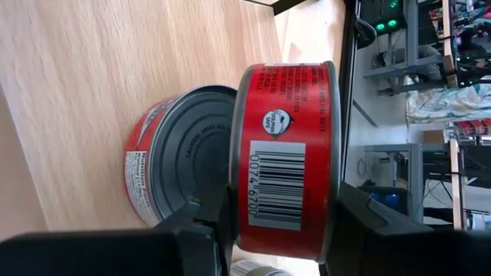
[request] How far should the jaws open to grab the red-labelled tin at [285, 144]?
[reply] approximately 0.033 metres
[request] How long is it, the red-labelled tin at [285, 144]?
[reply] approximately 0.067 metres
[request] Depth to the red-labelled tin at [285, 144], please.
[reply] approximately 0.076 metres
